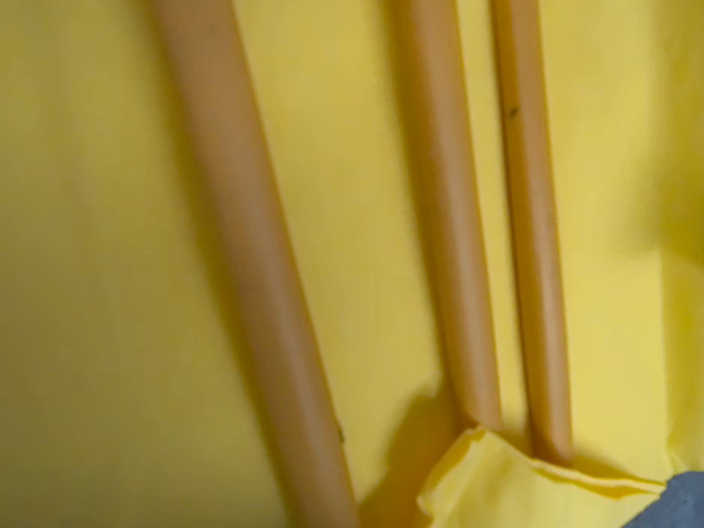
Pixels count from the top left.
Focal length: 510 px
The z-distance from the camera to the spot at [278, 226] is 63 millimeters.
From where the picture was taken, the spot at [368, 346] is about 76 millimeters away.
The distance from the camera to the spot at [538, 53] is 76 millimeters.
